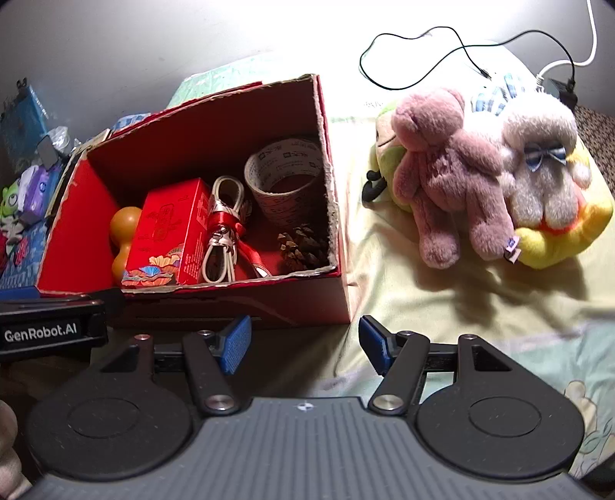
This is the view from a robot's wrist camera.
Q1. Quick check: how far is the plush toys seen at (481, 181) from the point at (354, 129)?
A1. I'd say 21 cm.

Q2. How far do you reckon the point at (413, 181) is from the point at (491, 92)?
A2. It's about 15 cm.

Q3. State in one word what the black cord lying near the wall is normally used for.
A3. Charging

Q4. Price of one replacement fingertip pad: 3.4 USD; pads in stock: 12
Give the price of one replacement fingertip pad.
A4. 3.4 USD

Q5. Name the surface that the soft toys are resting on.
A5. Pale yellow patterned fabric

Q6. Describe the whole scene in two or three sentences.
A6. A black robotic gripper reaches in from the bottom of the view towards an open red box holding a smaller red box, a bundled cord, a cardboard-like ring, a pine cone and an orange rounded object. To the right, several soft toys, including a pink one and a grey one with a bow tie, sit together on pale fabric. A black cable lies near the wall, and assorted colourful items are piled at the left.

